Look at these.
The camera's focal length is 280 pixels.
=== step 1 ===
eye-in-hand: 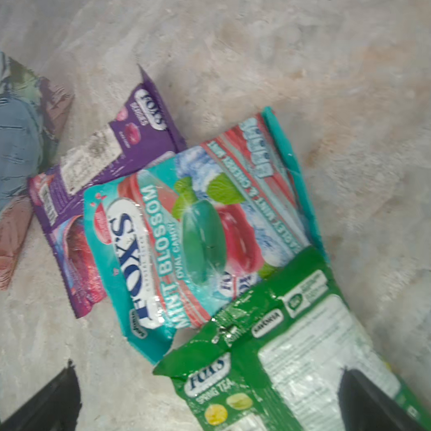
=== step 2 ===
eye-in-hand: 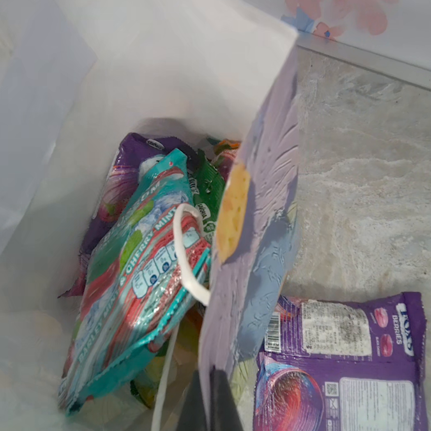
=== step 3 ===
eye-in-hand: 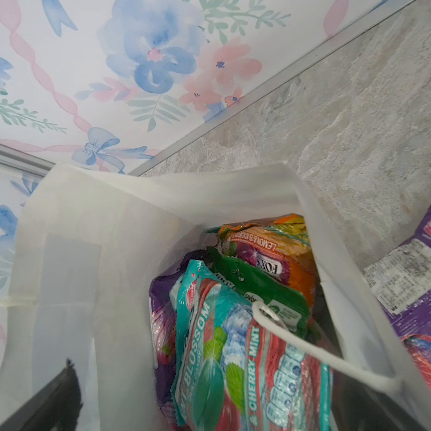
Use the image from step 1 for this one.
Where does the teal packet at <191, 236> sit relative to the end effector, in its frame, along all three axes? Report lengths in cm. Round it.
left 1, then up 0, then forward 10
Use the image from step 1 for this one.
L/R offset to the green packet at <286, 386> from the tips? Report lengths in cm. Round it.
right 4
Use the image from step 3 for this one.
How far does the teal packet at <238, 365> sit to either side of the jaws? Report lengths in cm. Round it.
right 2
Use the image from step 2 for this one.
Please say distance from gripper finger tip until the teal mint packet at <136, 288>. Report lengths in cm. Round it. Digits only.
6
